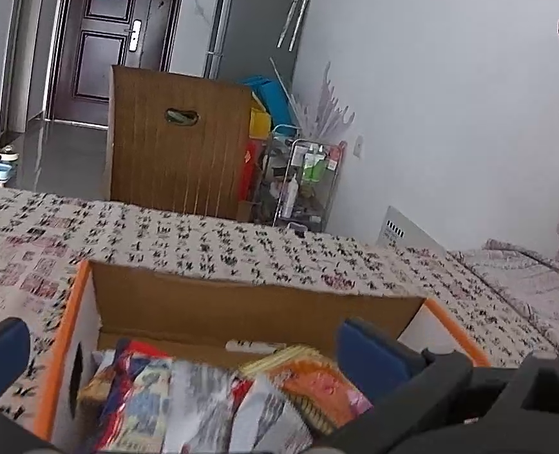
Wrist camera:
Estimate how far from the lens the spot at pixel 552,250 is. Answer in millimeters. 1008 mm
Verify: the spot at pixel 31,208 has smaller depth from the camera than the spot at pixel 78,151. Yes
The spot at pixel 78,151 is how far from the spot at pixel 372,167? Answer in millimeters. 2526 mm
